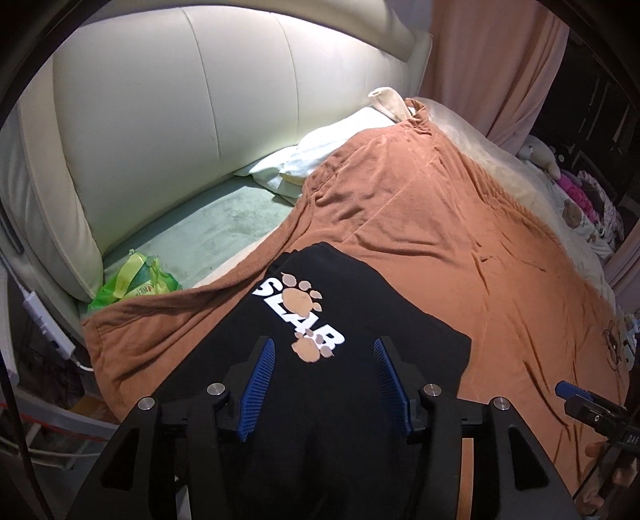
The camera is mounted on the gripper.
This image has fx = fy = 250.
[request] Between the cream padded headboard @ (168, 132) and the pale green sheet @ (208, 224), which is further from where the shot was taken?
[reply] pale green sheet
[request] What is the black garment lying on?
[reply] An orange-brown blanket
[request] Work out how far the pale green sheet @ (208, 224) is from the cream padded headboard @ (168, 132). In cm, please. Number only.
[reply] 17.7
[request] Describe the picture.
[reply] Black gripper jaws with blue pads reach over a black garment with a paw print design, spread on a bed with a cream padded headboard.
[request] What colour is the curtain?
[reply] Pale pink
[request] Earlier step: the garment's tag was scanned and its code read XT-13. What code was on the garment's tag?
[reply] The garment's tag code was XT-13.
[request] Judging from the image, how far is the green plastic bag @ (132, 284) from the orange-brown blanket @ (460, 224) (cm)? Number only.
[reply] 64.1
